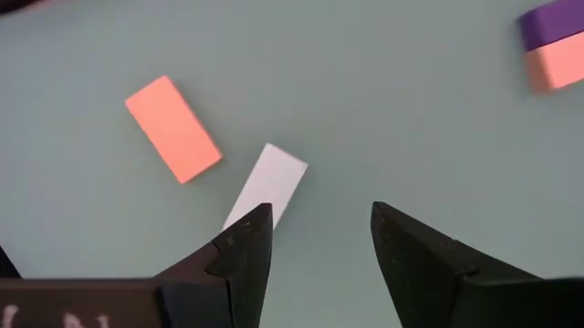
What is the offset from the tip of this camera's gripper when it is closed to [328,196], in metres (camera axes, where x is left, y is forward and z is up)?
(-0.012, 0.083, 0.000)

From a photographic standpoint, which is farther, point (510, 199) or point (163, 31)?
point (510, 199)

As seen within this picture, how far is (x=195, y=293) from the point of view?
46 millimetres

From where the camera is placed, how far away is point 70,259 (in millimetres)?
179

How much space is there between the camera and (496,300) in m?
0.047

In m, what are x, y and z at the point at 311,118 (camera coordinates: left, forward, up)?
(-0.011, 0.189, 0.031)

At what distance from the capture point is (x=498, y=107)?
19.9 cm

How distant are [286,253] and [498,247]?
147mm

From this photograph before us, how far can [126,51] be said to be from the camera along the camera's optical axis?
17.6 cm

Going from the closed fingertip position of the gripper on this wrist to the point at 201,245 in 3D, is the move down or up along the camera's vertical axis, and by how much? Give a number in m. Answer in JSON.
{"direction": "down", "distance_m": 0.030}

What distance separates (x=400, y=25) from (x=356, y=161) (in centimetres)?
9.4

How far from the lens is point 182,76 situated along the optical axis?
0.180m

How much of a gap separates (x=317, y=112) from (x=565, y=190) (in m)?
0.184

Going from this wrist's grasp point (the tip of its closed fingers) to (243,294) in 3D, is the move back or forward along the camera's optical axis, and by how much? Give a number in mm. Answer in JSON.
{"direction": "back", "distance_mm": 40}

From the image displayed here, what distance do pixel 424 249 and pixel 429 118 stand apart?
0.149m

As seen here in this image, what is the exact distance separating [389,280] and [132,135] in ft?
0.541

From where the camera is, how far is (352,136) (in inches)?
7.55

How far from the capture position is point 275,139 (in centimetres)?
18.7

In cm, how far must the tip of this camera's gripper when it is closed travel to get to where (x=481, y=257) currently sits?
5.5

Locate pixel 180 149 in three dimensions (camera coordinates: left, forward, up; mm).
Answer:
(65, 169, 10)

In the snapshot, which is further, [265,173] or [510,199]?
[510,199]

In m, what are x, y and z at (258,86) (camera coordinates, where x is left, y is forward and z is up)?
(0.022, 0.185, 0.051)

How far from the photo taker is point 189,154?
0.170 metres

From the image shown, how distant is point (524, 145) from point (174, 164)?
230mm
